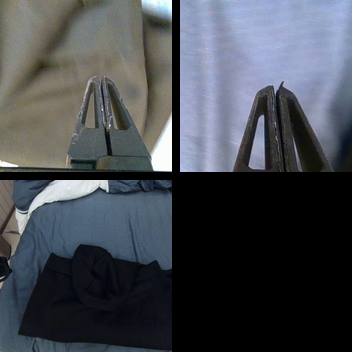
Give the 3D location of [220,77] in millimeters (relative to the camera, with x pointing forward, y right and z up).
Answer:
(197, -37, 6)

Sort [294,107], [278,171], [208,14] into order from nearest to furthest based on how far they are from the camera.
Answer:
[278,171] → [294,107] → [208,14]

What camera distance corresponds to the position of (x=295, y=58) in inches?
7.92

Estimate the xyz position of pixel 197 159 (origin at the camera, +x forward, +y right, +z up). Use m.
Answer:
(0.205, -0.059, -0.064)

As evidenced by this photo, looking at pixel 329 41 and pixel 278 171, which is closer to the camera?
pixel 278 171

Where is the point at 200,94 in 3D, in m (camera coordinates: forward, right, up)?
(0.197, -0.053, -0.007)

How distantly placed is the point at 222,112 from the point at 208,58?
0.04m

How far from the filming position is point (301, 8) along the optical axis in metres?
0.20

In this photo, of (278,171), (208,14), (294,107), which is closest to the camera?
(278,171)

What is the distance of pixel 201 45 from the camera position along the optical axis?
193mm

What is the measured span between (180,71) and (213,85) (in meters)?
0.03

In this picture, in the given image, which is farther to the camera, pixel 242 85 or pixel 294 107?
pixel 242 85

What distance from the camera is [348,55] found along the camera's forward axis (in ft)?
0.68

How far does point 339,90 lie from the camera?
21.0cm

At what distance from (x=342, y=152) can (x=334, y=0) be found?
0.423 feet

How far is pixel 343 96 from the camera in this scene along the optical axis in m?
0.21

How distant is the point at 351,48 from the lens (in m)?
0.21

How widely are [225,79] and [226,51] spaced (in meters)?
0.02

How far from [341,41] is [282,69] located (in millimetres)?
52

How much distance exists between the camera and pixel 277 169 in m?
0.08

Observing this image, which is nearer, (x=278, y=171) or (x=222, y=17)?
(x=278, y=171)

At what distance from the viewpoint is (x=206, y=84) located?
0.20 m
